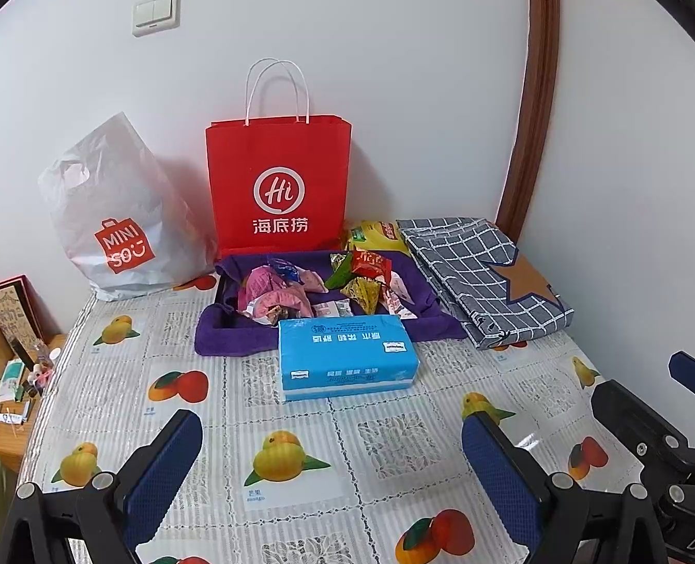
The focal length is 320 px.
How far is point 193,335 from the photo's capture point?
1.388ft

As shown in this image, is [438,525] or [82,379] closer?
[438,525]

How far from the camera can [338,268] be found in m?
0.514

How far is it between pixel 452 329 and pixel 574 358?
246mm

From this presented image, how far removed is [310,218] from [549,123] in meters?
0.618

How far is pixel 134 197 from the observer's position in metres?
0.388

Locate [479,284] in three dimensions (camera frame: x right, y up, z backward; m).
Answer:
(0.244, 0.001, -0.556)

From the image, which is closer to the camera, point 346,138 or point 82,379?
point 82,379

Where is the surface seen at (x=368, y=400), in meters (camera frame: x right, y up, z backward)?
(0.026, -0.139, -0.359)

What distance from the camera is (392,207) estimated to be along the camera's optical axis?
0.703m

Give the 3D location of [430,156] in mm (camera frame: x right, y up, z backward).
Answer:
(183, 282, -651)

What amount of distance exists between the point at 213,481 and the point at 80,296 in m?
0.658

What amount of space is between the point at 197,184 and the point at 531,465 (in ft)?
2.117

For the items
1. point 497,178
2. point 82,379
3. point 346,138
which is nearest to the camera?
point 82,379

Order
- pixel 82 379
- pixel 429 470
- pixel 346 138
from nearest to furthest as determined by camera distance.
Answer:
pixel 429 470, pixel 82 379, pixel 346 138

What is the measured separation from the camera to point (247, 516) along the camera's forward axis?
8.76 inches

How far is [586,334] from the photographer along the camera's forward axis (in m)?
0.552

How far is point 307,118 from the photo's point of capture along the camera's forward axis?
0.522 meters

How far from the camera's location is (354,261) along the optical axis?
505 mm

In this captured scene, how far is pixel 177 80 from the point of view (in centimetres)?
42.8

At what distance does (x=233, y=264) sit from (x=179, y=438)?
488 mm

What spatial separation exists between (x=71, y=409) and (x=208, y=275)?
348 mm
